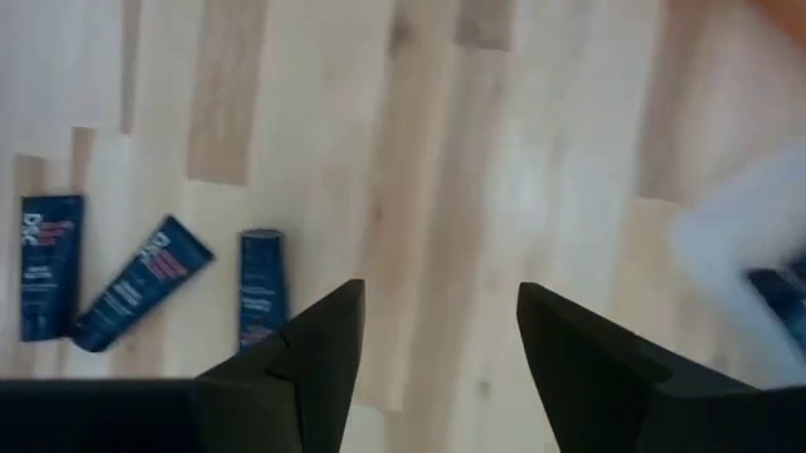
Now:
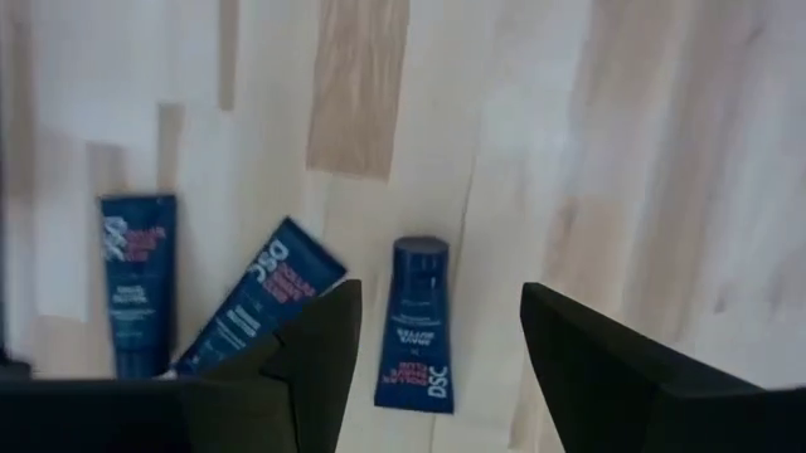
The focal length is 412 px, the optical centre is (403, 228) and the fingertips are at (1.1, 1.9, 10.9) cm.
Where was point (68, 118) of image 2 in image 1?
out of view
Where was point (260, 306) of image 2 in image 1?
[142, 281]
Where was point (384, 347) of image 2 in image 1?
[240, 314]
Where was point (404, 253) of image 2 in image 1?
[246, 240]
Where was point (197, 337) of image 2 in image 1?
[90, 306]
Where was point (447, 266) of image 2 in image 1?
[283, 250]
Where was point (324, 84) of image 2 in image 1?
[198, 117]
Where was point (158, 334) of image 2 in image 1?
[60, 303]
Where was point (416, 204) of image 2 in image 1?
[265, 204]
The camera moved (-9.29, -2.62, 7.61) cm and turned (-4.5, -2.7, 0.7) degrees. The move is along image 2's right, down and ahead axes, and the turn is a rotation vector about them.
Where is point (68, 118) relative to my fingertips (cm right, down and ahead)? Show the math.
Match in image 1: out of view, so can't triangulate
Estimated depth ≈ 23.7 cm
Right of the camera ≈ -19.5 cm
Down from the camera ≈ -6.4 cm
From the fingertips = (right, down, depth) - fingertips = (-19.5, -6.4, 23.7) - (1.1, 1.9, 10.9) = (-20.6, -8.3, 12.8) cm
Is that point where the fingertips would close? no
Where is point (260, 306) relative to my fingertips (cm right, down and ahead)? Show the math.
Match in image 1: (142, 281)
Lens distortion: small
With the camera's turn undone = (142, 281) rotated by (4.5, 2.7, -0.7) degrees = (171, 250)
Parallax in x = 171 - 260 = -89 px
Pixels from centre = 171 - 403 = -232 px
Depth = (focal length * move right - pixels from centre * move ahead) / parallax = (412 * (-9.29) - (-232) * 7.61) / (-89) = (-3827.48 - (-1765.52)) / (-89) = -2061.96 / (-89) = 23.2 cm
Right of the camera = (x - centre x) * depth / focal length = (260 - 403) * 23.2 / 412 = -8.1 cm
Down from the camera = (y - centre y) * depth / focal length = (306 - 228) * 23.2 / 412 = 4.4 cm
From the fingertips = (right, down, depth) - fingertips = (-8.1, 4.4, 23.2) - (1.1, 1.9, 10.9) = (-9.2, 2.5, 12.3) cm
Is that point where the fingertips would close? no
